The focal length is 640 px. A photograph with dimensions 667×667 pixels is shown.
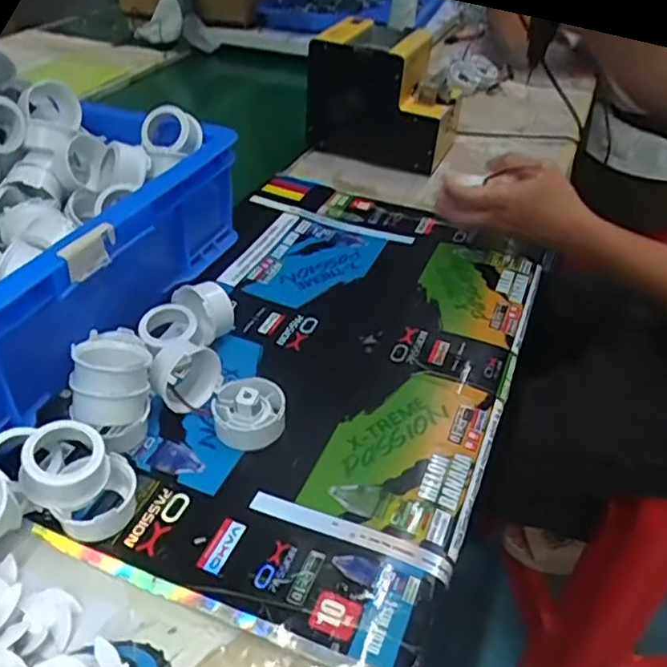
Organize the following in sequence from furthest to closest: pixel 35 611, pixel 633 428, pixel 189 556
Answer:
pixel 633 428 → pixel 189 556 → pixel 35 611

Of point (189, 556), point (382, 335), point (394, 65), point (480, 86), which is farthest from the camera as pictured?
point (480, 86)

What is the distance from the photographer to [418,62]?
84.6 centimetres

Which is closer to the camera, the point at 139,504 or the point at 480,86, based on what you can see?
the point at 139,504

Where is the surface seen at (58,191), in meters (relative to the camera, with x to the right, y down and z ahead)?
(-0.257, -0.133, 0.595)

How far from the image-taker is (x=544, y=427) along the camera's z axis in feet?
2.368

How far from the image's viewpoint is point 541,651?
98.6cm

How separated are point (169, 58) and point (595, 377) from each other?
0.970 metres

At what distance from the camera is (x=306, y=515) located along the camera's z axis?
0.429 meters

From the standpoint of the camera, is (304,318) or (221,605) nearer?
(221,605)

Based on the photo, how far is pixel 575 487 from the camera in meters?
0.739

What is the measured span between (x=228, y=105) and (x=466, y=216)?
81.8cm

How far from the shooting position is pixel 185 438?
48.1 cm

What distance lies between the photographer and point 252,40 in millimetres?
1231

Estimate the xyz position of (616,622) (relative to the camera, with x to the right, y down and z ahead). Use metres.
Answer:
(0.404, 0.412, 0.908)

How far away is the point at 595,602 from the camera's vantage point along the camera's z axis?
3.000 ft

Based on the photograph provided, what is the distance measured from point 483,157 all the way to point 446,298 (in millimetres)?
381

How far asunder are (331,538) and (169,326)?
10.04 inches

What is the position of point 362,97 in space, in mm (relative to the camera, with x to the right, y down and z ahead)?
(37, -302, 815)

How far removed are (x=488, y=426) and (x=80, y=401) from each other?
0.987 ft

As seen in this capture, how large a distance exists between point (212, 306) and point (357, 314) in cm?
14.1

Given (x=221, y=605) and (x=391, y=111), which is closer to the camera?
(x=221, y=605)

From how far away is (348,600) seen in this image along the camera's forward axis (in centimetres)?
38.0
